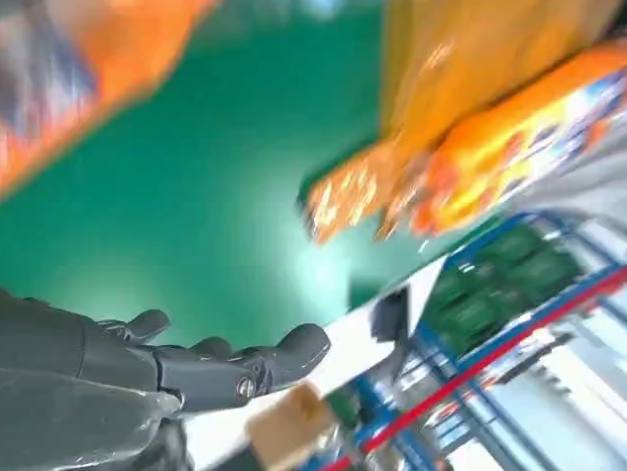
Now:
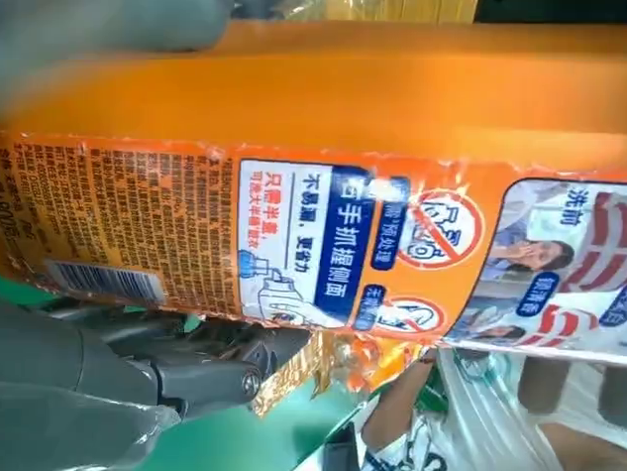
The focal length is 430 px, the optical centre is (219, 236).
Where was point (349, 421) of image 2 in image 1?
[405, 282]
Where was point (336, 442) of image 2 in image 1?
[390, 303]
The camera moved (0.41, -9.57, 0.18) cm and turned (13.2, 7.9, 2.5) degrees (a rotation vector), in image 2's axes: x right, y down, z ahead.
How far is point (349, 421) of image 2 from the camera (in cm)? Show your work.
Same point in image 1: (405, 282)
Lens distortion: small
Corrected for the turn = (405, 282) rotated by (-13.2, -7.9, -2.5) degrees = (349, 375)
Disparity in y = 375 - 421 = -46 px
Pixels from centre = 375 - 236 = 139 px
Depth = (focal length × move down - pixels from centre × move ahead) / disparity = (430 × (-9.57) - 139 × 0.18) / (-46) = (-4115.1 - 25.02) / (-46) = -4140.12 / (-46) = 90.0 cm
